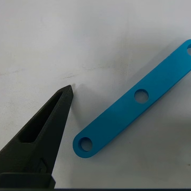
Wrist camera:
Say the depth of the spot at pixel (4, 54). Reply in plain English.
The distance between the lens and the spot at pixel (4, 54) is 5.7 in.
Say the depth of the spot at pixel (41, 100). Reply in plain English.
The distance between the lens and the spot at pixel (41, 100) is 5.2 in.
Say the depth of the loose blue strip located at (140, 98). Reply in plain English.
The distance between the lens and the loose blue strip located at (140, 98) is 4.4 in.
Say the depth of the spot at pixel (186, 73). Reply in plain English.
The distance between the lens and the spot at pixel (186, 73) is 4.2 in.
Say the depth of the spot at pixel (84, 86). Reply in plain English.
The distance between the lens and the spot at pixel (84, 86) is 5.0 in.
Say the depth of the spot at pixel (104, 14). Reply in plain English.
The distance between the lens and the spot at pixel (104, 14) is 5.2 in.
